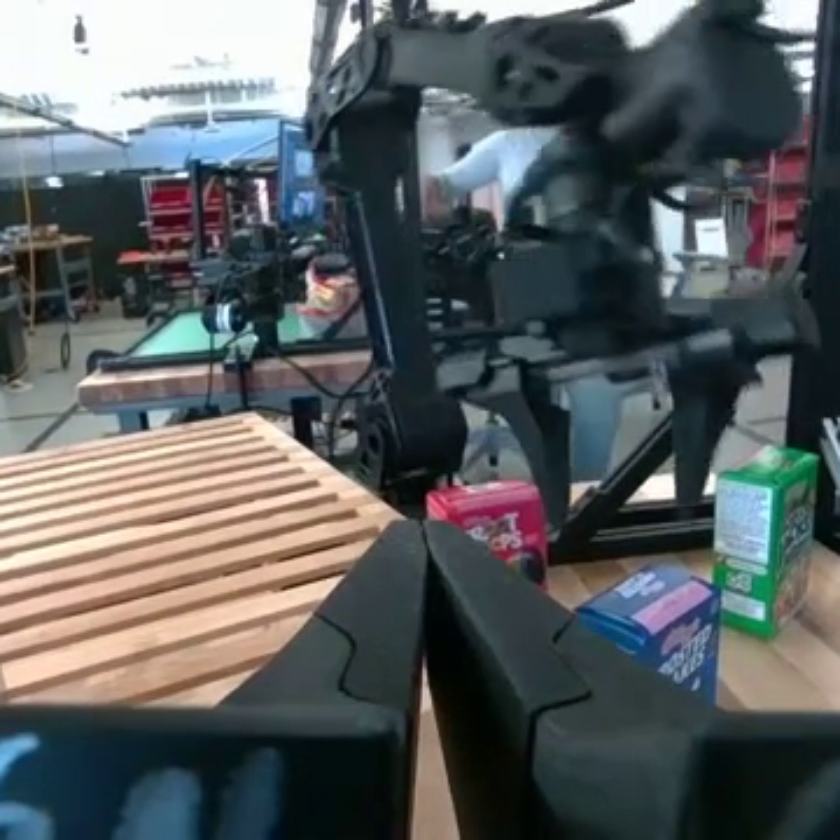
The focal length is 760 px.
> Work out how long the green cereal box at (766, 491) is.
about 5.3 inches
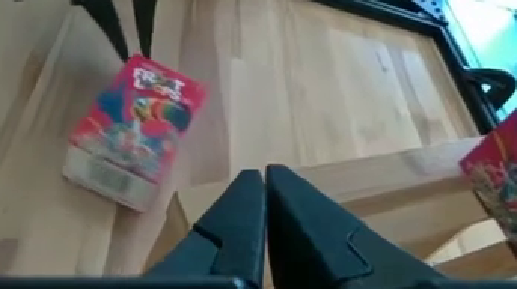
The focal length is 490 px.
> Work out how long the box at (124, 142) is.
about 4.3 inches
